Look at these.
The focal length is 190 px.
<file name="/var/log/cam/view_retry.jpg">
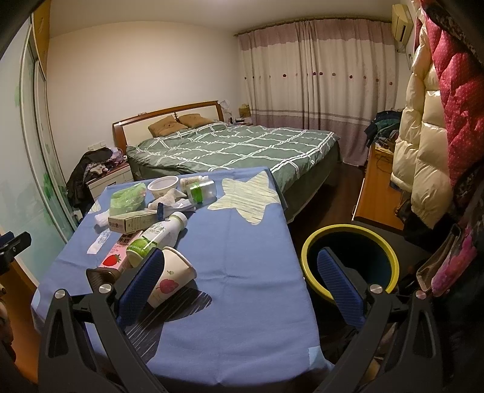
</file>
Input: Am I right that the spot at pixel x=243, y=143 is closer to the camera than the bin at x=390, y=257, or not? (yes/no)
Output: no
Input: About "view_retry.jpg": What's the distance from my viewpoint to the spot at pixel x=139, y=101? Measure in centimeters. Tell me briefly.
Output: That's 212.0 cm.
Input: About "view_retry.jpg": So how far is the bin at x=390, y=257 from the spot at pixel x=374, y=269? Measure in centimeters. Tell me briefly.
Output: Close to 6.8 cm.
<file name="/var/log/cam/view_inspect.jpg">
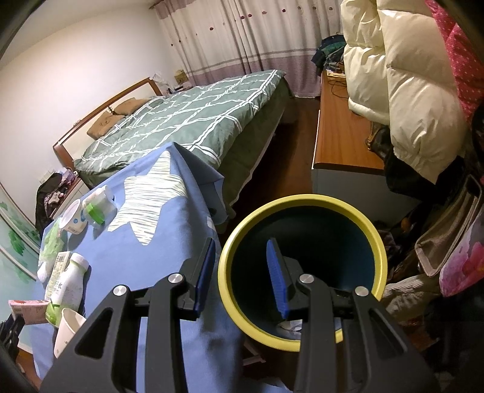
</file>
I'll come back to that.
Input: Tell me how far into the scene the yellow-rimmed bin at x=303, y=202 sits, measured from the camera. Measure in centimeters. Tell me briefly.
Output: Estimated at 29.6 cm.
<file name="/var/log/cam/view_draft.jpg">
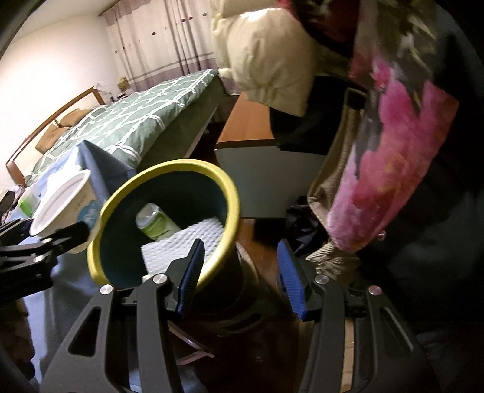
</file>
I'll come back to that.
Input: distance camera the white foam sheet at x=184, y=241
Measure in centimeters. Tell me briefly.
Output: Somewhere near 28.8 cm.
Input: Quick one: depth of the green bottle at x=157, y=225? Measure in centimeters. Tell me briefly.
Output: I'd estimate 29.4 cm.
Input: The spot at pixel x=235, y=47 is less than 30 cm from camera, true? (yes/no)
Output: yes
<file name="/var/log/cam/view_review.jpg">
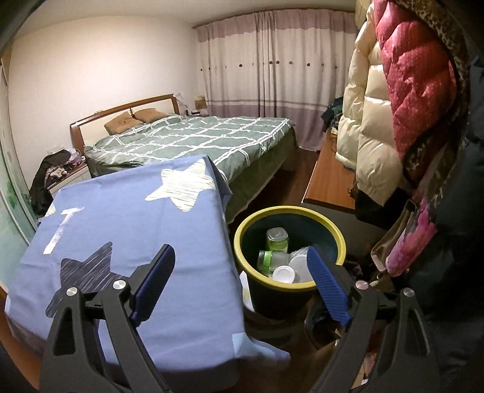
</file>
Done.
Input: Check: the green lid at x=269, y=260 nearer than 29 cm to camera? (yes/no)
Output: no
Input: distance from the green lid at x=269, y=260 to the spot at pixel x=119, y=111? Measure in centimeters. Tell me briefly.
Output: My estimate is 284.7 cm.
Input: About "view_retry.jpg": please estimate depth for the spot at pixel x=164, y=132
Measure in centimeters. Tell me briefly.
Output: 226.9 cm from the camera.
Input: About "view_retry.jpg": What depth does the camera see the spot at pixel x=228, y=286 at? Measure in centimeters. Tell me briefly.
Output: It's 26.5 cm away.
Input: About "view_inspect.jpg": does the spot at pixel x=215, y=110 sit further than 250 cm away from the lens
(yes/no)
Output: no
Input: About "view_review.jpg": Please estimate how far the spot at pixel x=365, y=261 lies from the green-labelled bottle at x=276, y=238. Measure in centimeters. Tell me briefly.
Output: The distance is about 54.5 cm.
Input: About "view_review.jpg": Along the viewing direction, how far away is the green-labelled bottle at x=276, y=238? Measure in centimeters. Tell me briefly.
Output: Approximately 44.0 cm.
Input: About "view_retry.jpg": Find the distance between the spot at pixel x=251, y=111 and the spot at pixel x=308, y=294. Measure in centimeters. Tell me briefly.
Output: Straight line: 372.1 cm.
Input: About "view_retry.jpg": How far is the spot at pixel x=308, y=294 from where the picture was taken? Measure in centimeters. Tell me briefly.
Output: Around 23.6 cm.
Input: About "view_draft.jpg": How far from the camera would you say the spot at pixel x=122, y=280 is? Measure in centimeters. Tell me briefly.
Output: The camera is 22.0 cm from the spot at pixel x=122, y=280.
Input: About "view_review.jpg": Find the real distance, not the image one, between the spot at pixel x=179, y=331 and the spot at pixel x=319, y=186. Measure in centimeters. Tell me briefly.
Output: Roughly 78.1 cm in a straight line.
